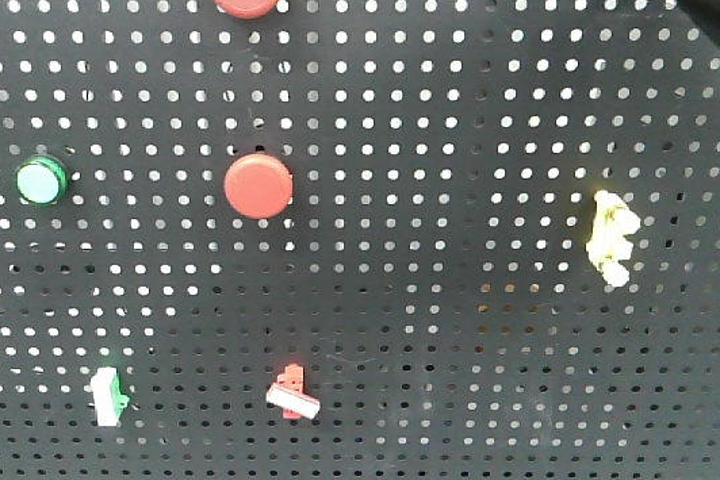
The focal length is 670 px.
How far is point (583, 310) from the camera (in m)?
0.441
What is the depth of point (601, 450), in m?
0.490
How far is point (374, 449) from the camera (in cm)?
49.0
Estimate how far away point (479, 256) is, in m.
0.420
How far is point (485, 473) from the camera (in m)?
0.501
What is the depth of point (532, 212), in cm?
40.8
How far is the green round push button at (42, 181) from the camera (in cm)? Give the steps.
Physical span ≈ 3.1 cm
Edges: (19, 169), (66, 193)
Span in the image = √((66 - 19)² + (193 - 169)²) = 53 px
Depth = focal length · physical span / span in the image = 670 · 3.1 / 53 = 39.2 cm
